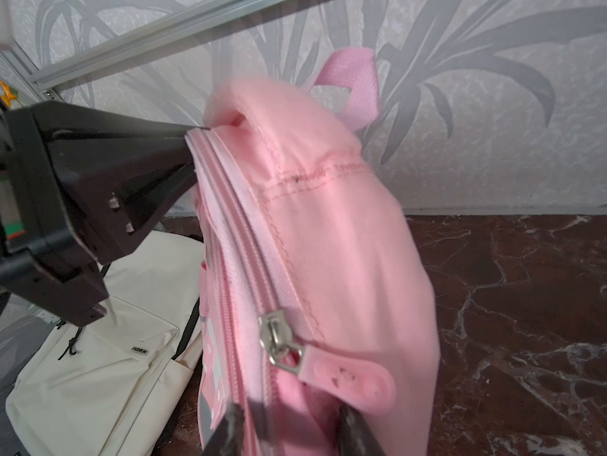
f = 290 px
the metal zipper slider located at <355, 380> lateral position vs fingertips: Right: 1.7 cm.
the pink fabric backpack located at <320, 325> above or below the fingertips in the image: Above.
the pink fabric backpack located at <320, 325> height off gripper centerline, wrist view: Up: 2.9 cm.
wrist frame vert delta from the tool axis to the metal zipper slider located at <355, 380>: Up: 2.3 cm.
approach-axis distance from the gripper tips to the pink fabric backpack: 0.7 cm.
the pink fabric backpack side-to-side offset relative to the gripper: Right: 0.9 cm.
